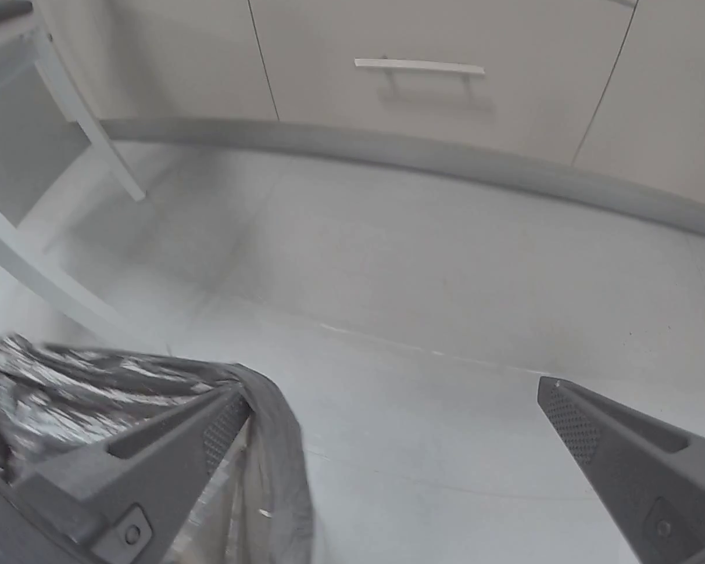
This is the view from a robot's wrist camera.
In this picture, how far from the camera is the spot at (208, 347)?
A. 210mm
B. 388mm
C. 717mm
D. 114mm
B.
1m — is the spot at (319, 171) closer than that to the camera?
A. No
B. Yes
B.
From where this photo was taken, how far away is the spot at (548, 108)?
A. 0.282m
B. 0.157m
A.
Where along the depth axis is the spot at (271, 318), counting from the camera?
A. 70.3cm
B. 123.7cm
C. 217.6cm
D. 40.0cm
D.
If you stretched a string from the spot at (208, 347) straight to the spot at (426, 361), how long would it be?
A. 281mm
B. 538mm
A.
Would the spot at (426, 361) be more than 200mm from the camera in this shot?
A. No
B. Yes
B.
